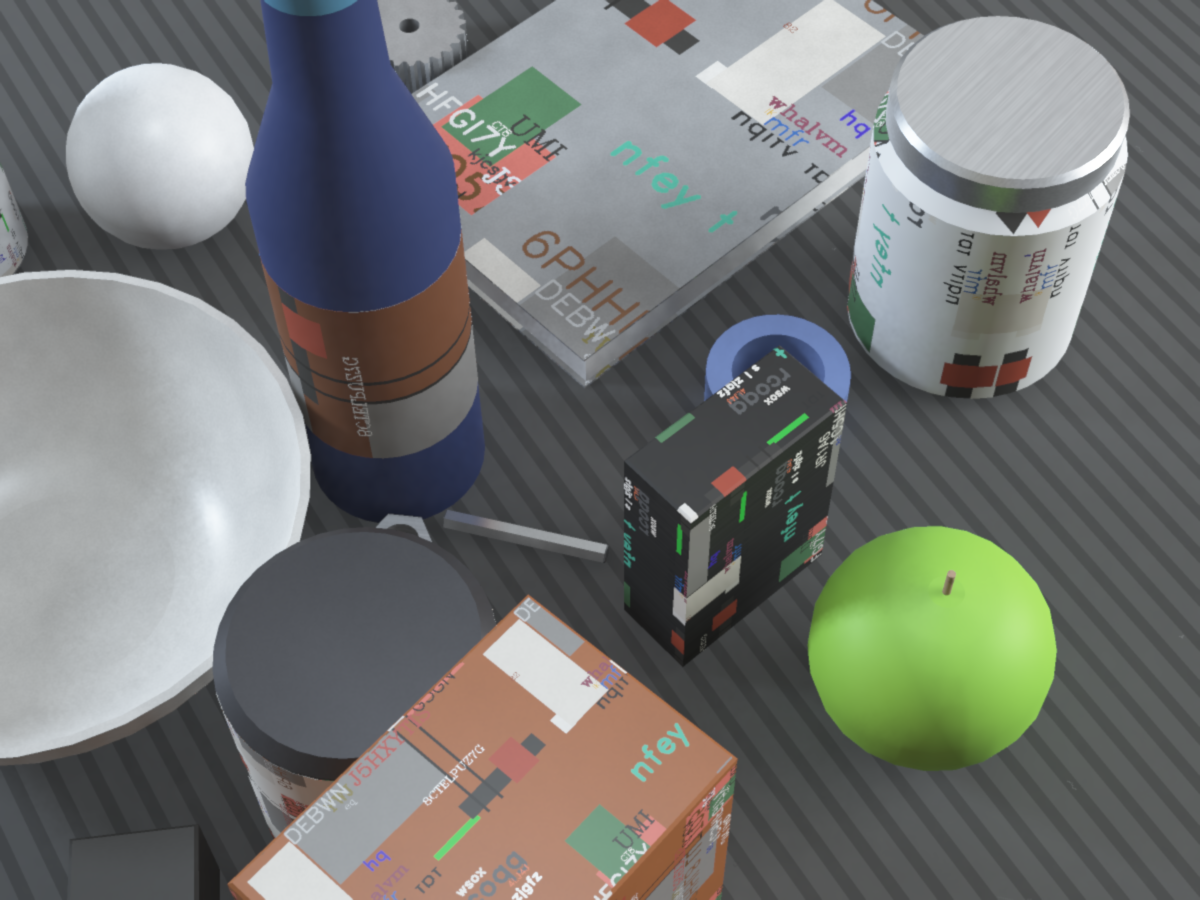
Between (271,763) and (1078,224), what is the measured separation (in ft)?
0.978

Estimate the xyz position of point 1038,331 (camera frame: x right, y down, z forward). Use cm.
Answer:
(14.6, -4.0, 63.0)

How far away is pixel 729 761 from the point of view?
0.404m

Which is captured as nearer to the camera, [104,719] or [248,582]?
[248,582]

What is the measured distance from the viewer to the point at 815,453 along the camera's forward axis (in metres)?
0.563

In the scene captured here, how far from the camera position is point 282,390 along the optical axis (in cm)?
59.5

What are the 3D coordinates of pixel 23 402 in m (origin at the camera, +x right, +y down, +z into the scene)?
(-0.196, -0.016, 0.641)

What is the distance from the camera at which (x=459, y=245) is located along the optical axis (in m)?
0.555

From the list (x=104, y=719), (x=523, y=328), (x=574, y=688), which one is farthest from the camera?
(x=523, y=328)

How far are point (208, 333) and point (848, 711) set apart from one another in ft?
0.789

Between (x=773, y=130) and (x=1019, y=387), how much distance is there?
0.140 m

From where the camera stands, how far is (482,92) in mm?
726

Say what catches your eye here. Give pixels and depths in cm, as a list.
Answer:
- jar (985, 204): 57.9 cm

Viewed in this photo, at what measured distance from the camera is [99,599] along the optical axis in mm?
616

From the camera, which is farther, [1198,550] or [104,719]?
[1198,550]

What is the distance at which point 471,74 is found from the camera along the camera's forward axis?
731mm

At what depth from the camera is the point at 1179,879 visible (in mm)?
563

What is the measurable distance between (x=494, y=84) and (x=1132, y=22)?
10.32 inches
